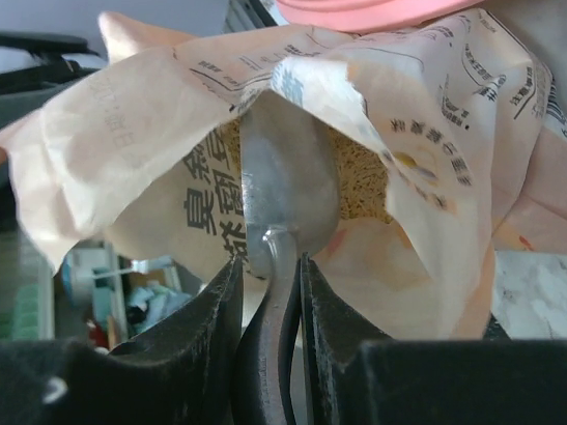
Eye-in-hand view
Less than 56 in from the camera: is that where the spot at pixel [29, 255] is? Answer yes or no.
=> no
How far into the scene is the spot at pixel [523, 216], counting from the camera, in inches?
=> 8.0 in
How much farther off is the spot at pixel [278, 174] than the spot at pixel [100, 203], in inches?
=> 0.9 in
quick check: the spot at pixel [95, 288] or the spot at pixel [173, 103] closer to cam?
=> the spot at pixel [173, 103]
In this picture, how far from the camera is the spot at pixel [474, 152], in inches?
=> 6.2 in
How much is the distance from the spot at pixel [173, 103] to the spot at pixel [474, 152], in inches?
=> 4.6 in
